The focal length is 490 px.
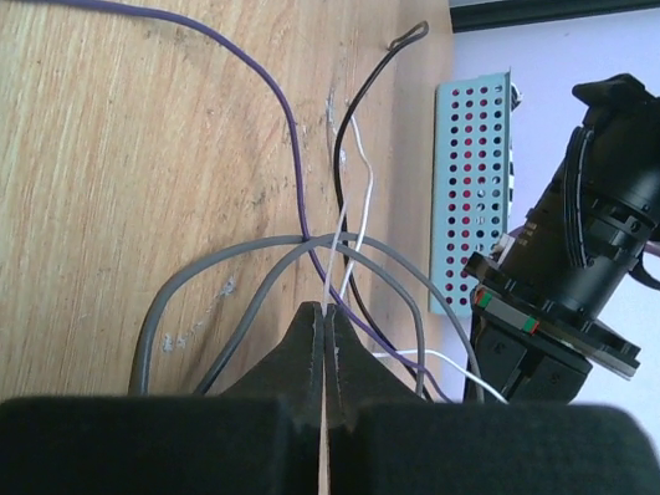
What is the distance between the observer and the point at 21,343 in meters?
0.080

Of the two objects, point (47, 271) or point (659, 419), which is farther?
point (659, 419)

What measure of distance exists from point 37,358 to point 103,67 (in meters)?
0.056

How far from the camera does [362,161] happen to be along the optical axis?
27.8 cm

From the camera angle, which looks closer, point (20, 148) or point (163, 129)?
point (20, 148)

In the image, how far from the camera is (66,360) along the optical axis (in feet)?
0.288

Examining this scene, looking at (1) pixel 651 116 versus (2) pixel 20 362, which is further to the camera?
(1) pixel 651 116

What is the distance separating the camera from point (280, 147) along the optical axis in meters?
0.173

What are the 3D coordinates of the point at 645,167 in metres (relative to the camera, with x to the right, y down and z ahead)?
(0.156, -0.040, 0.237)

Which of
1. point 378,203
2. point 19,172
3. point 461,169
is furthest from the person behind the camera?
point 461,169

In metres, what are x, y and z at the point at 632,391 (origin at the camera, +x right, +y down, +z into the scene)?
(0.402, 0.191, 0.633)

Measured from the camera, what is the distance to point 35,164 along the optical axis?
0.268 ft

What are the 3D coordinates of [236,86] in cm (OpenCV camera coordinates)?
(-2.7, -4.7, 14.4)

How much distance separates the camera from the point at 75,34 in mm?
89

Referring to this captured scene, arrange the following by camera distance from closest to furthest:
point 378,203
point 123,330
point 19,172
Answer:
1. point 19,172
2. point 123,330
3. point 378,203

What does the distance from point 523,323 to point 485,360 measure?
26 millimetres

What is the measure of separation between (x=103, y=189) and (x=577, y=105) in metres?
0.781

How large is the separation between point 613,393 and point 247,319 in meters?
0.663

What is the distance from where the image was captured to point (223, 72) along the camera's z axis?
0.447ft

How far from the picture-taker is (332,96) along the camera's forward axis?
8.87 inches

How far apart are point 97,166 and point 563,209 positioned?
0.218m

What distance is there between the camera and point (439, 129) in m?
0.565

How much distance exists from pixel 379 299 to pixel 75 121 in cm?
25.6
